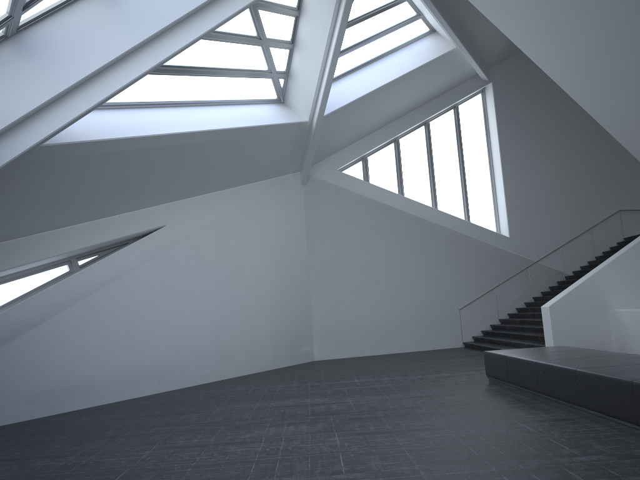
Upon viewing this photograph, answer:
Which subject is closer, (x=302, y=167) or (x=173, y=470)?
(x=173, y=470)

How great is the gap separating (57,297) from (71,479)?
5.32 metres

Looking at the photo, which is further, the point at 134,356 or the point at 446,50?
the point at 446,50

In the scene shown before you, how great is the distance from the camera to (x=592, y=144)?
21710 mm

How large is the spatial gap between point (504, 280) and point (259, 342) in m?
9.50

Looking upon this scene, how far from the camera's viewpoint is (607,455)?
496cm

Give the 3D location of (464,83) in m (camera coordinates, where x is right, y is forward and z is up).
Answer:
(5.31, 20.33, 5.74)

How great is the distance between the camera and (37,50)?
827 cm

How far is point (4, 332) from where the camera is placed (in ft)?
29.8

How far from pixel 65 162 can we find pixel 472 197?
14.7 metres

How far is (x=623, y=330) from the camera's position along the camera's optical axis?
12.3 meters

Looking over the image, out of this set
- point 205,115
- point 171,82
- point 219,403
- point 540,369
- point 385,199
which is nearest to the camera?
point 540,369

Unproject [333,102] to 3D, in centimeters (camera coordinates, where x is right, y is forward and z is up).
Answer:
(41, 1677, 417)

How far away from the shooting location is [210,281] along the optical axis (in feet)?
44.2

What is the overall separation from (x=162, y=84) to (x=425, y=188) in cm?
1083

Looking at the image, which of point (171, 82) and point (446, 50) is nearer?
point (171, 82)

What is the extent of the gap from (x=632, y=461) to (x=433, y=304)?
13.9 meters

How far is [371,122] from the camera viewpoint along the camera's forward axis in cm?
1836

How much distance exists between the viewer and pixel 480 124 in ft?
68.9

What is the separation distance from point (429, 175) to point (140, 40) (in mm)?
12957

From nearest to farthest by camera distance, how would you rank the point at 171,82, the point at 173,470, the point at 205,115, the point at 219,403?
the point at 173,470
the point at 219,403
the point at 171,82
the point at 205,115

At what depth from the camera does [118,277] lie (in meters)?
11.1

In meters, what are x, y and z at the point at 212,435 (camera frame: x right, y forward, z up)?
(-1.36, 7.00, -2.47)
